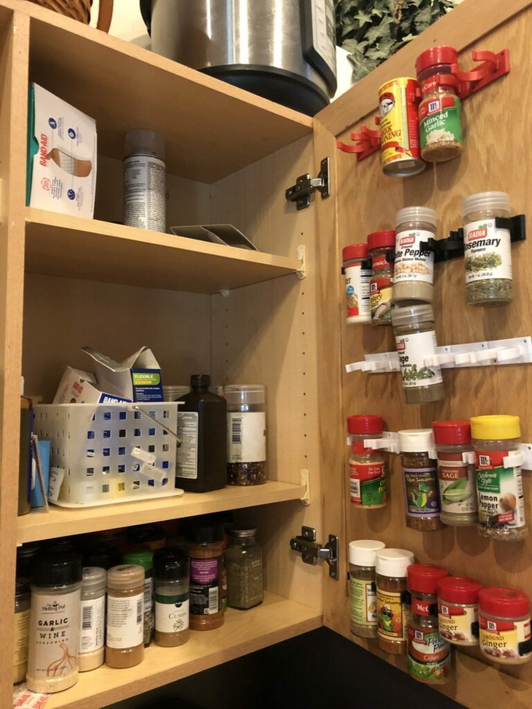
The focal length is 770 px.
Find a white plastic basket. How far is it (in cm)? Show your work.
Position in the image: (110, 450)
Opposite edges: (39, 437), (174, 457)
Size in pixels = √((174 − 39)² + (457 − 437)²) = 136 px
True size ≈ 15.1 cm
Distance from the camera = focal length × true size / size in pixels = 770 × 15.1 / 136 = 85.5 cm
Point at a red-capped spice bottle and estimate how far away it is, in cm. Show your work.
Position in the image: (426, 626)
Opposite edges: (422, 563), (429, 683)
Size in pixels = √((429 − 422)² + (683 − 563)²) = 120 px
True size ≈ 11.8 cm
Distance from the camera = focal length × true size / size in pixels = 770 × 11.8 / 120 = 75.7 cm
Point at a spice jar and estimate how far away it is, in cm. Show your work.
Position in the image: (54, 623)
Opposite edges: (50, 691), (58, 554)
Size in pixels = √((58 − 50)² + (691 − 554)²) = 137 px
True size ≈ 13.7 cm
Distance from the camera = focal length × true size / size in pixels = 770 × 13.7 / 137 = 77.0 cm
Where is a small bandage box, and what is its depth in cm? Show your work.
Position in the image: (60, 156)
Opposite edges: (48, 91), (68, 212)
Size in pixels = √((68 − 48)² + (212 − 91)²) = 123 px
True size ≈ 13.0 cm
Distance from the camera = focal length × true size / size in pixels = 770 × 13.0 / 123 = 81.4 cm
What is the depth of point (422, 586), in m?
0.764
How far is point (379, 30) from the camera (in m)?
1.243
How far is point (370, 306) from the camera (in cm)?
84.9
